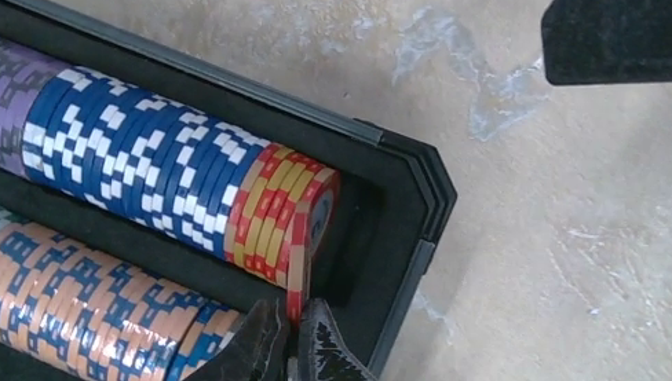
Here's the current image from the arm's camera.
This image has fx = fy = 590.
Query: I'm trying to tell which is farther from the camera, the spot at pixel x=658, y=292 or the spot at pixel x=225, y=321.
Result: spot at pixel x=658, y=292
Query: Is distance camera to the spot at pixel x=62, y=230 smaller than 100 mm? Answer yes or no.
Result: no
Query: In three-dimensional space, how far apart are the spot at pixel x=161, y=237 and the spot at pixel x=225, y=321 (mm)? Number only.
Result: 33
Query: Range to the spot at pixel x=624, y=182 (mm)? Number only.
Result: 219
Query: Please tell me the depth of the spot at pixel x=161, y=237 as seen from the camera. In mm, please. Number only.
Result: 183
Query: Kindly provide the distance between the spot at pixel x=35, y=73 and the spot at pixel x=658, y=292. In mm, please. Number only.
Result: 225
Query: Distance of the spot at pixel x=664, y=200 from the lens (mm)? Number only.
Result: 217
